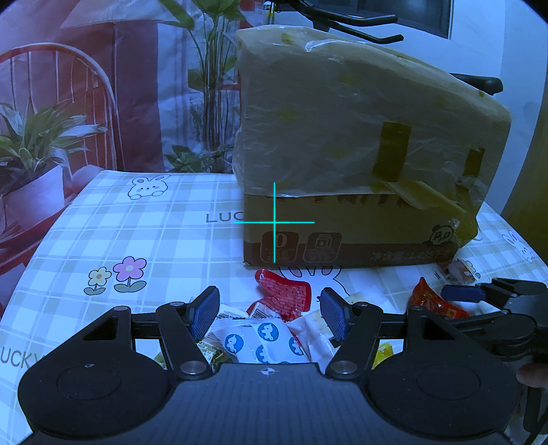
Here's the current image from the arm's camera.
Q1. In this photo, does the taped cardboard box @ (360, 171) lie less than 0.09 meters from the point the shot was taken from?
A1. no

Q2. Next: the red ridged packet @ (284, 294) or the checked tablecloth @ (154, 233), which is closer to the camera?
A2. red ridged packet

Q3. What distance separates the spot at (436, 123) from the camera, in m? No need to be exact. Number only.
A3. 0.17

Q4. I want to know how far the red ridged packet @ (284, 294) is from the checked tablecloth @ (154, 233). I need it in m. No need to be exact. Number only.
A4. 0.19

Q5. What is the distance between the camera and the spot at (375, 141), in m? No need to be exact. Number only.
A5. 0.18

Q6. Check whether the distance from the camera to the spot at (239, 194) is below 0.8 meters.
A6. yes

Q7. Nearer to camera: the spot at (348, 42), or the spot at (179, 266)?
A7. spot at (348, 42)

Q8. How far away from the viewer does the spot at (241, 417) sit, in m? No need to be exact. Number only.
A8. 0.04

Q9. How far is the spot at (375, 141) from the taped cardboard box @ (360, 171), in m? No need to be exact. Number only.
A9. 0.03

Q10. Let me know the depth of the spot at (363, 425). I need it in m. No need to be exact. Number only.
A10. 0.04

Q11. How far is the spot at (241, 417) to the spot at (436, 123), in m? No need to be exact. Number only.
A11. 0.24

